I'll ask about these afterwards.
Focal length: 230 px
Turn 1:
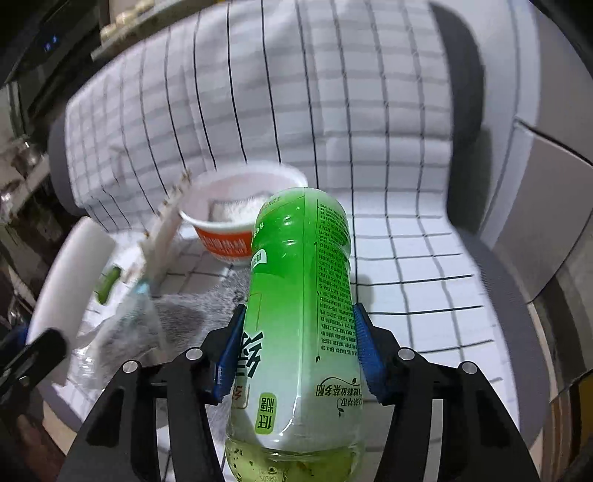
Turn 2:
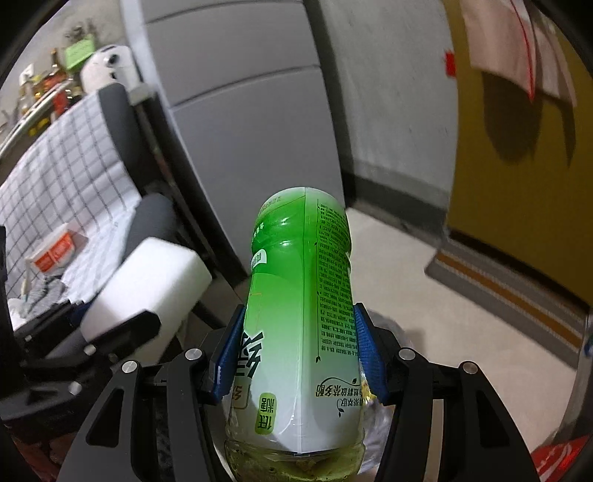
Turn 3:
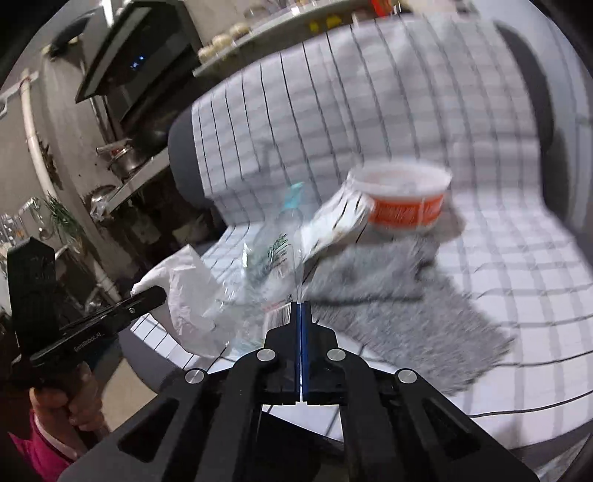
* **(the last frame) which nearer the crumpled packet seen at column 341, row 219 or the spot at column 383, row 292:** spot at column 383, row 292
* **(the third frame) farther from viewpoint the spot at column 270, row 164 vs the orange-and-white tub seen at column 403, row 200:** spot at column 270, row 164
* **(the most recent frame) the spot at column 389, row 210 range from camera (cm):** 25
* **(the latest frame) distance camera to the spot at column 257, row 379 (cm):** 7
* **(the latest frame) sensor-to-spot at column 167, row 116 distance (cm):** 73
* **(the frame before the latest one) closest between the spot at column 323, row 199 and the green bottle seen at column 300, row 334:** green bottle seen at column 300, row 334
